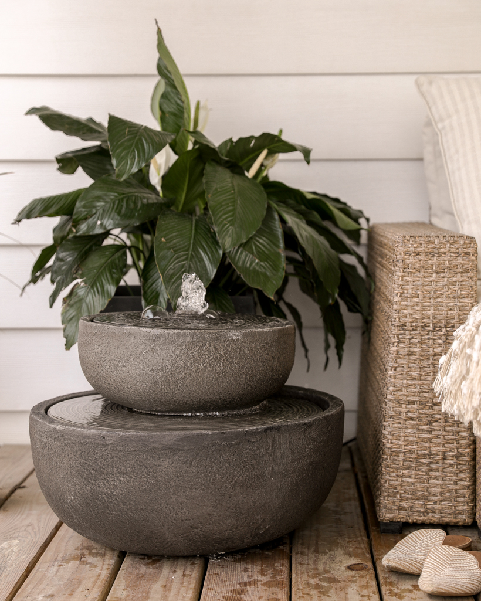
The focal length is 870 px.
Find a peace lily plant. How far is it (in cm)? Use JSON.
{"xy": [193, 217], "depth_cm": 160.0}
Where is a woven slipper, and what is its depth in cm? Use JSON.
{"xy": [420, 549], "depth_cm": 140.3}
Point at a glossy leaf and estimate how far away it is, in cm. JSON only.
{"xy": [172, 98], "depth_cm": 166.5}
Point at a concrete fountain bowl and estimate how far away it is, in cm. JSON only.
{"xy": [186, 471], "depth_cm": 131.4}
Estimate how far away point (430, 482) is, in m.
1.499
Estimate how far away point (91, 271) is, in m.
1.634
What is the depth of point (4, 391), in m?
2.077
